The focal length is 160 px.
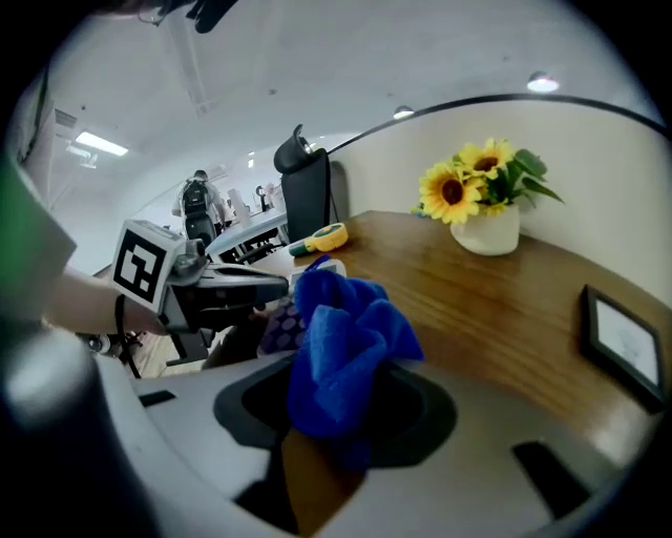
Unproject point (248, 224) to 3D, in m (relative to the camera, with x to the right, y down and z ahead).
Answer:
(-0.753, -0.399, 1.219)

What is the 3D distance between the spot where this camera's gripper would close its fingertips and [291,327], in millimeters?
56

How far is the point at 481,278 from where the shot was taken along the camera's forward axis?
0.544 ft

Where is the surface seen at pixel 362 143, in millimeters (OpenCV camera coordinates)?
(88, -438, 453)

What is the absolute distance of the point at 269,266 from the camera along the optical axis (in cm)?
38.0

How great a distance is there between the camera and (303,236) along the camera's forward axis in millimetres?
831

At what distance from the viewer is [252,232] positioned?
3.526ft

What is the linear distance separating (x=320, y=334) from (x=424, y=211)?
24.2 centimetres

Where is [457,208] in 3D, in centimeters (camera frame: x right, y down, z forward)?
(16.8, -8.8, 18.2)

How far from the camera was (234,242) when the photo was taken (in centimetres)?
103.4

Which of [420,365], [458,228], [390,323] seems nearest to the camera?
[420,365]

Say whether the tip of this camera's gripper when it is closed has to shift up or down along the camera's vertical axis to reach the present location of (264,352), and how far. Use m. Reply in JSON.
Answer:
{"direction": "down", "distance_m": 0.022}

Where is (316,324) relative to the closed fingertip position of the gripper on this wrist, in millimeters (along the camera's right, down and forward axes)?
(-6, -20, -12)

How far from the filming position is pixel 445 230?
29.9cm

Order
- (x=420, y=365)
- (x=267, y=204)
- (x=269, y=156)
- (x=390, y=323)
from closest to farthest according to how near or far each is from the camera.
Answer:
(x=420, y=365), (x=390, y=323), (x=267, y=204), (x=269, y=156)

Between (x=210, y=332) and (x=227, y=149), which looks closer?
(x=210, y=332)

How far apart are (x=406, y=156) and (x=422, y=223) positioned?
19.6cm

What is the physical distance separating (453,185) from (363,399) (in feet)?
0.88

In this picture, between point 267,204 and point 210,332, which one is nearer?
point 210,332

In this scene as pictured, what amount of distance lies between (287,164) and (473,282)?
879mm

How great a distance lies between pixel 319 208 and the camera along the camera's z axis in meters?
0.64

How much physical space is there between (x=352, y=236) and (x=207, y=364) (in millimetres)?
381

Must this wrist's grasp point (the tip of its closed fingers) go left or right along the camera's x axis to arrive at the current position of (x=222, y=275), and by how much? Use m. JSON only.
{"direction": "left", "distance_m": 0.124}

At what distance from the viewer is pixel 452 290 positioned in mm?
169

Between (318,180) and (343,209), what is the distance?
20.3cm

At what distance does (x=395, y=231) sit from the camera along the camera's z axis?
356 mm

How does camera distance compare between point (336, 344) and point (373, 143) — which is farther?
point (373, 143)
